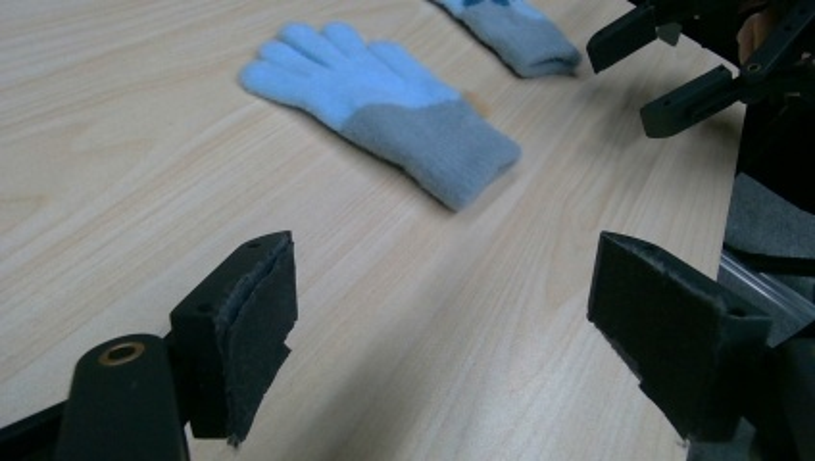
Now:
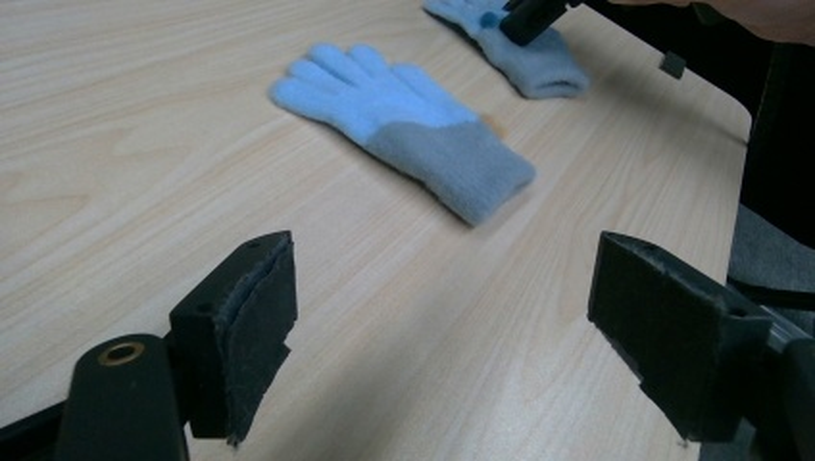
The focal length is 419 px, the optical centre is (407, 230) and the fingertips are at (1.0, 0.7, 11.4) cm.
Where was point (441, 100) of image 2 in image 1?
[420, 79]
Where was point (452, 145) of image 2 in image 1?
[432, 126]
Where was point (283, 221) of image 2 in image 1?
[255, 214]
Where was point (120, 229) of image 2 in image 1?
[79, 231]
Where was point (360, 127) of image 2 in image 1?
[334, 111]
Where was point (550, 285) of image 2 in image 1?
[537, 269]
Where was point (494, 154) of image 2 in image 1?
[477, 134]
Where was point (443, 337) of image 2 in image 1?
[424, 328]
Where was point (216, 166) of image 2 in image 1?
[182, 158]
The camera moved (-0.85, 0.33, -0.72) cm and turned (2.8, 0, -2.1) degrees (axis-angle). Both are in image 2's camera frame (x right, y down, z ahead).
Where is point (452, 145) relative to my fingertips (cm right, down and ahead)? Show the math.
Same point in image 1: (432, 126)
Lens distortion: small
With the camera's turn undone = (432, 126) rotated by (-2.8, 0, 2.1) degrees = (435, 148)
Disparity in x = 435 - 452 = -17 px
Pixels from centre = 435 - 407 = 28 px
Depth = (focal length · move right - pixels from centre · move ahead) / disparity = (419 · (-0.85) - 28 · (-0.72)) / (-17) = (-356.15 - (-20.16)) / (-17) = -335.99 / (-17) = 19.8 cm
Right of the camera = (x - centre x) · depth / focal length = (452 - 407) · 19.8 / 419 = 2.1 cm
Down from the camera = (y - centre y) · depth / focal length = (145 - 230) · 19.8 / 419 = -4.0 cm
Offset = (right, down, depth) - fingertips = (2.1, -4.0, 19.8) - (1.0, 0.7, 11.4) = (1.1, -4.7, 8.4) cm
Is that point where the fingertips would close? no
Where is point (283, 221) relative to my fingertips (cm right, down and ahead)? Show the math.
Same point in image 1: (255, 214)
Lens distortion: small
With the camera's turn undone = (255, 214) rotated by (-2.8, 0, 2.1) degrees = (255, 229)
Disparity in x = 255 - 283 = -28 px
Pixels from centre = 255 - 407 = -152 px
Depth = (focal length · move right - pixels from centre · move ahead) / disparity = (419 · (-0.85) - (-152) · (-0.72)) / (-28) = (-356.15 - 109.44) / (-28) = -465.59 / (-28) = 16.6 cm
Right of the camera = (x - centre x) · depth / focal length = (283 - 407) · 16.6 / 419 = -4.9 cm
Down from the camera = (y - centre y) · depth / focal length = (221 - 230) · 16.6 / 419 = -0.4 cm
Offset = (right, down, depth) - fingertips = (-4.9, -0.4, 16.6) - (1.0, 0.7, 11.4) = (-5.9, -1.1, 5.2) cm
Is that point where the fingertips would close? no
